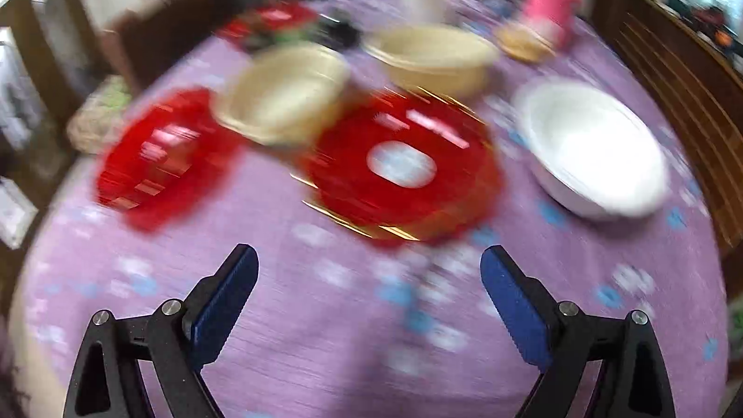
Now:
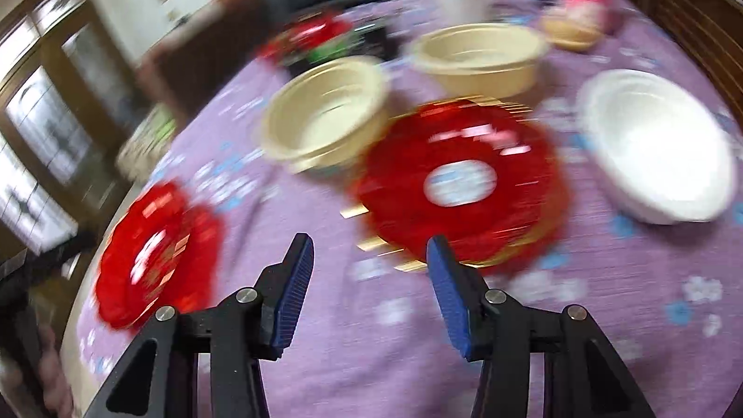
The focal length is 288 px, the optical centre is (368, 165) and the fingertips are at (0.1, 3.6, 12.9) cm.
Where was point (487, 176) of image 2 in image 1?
[429, 162]
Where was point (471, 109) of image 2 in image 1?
[420, 102]
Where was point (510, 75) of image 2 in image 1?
[460, 77]
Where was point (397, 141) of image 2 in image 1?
[348, 125]
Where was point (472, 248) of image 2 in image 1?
[408, 222]
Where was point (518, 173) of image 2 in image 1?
[458, 161]
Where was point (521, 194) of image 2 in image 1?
[458, 179]
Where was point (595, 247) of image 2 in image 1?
[526, 231]
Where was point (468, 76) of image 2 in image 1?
[420, 74]
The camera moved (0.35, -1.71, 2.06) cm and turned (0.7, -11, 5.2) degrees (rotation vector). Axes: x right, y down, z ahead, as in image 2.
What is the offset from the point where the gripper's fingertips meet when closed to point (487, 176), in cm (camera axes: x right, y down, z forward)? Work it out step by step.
Match in image 1: (429, 162)
Lens distortion: too large to triangulate
Depth ≈ 20.6 cm
Right of the camera ≈ 9.1 cm
Down from the camera ≈ 0.9 cm
From the fingertips = (right, down, depth) - fingertips = (9.1, 0.9, 20.6) - (0.1, 3.6, 12.9) = (9.0, -2.7, 7.7) cm
Would the fingertips close on that exact spot? no
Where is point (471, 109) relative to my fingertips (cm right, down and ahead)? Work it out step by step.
Match in image 1: (420, 102)
Lens distortion: too large to triangulate
Depth ≈ 23.7 cm
Right of the camera ≈ 8.9 cm
Down from the camera ≈ -4.9 cm
From the fingertips = (right, down, depth) - fingertips = (8.9, -4.9, 23.7) - (0.1, 3.6, 12.9) = (8.8, -8.5, 10.8) cm
Would the fingertips close on that exact spot? no
